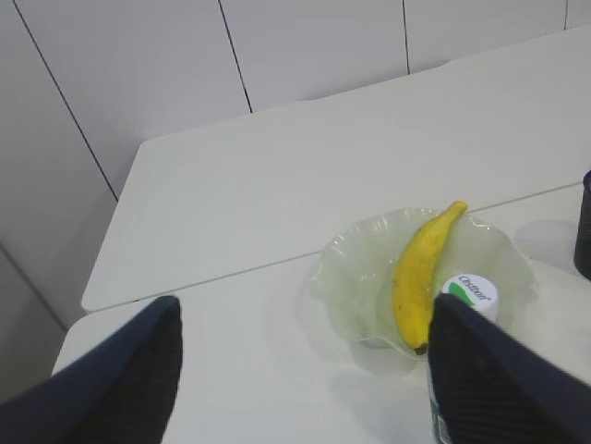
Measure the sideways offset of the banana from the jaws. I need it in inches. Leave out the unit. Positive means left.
-4.8
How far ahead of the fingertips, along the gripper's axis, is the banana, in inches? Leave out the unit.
12.9
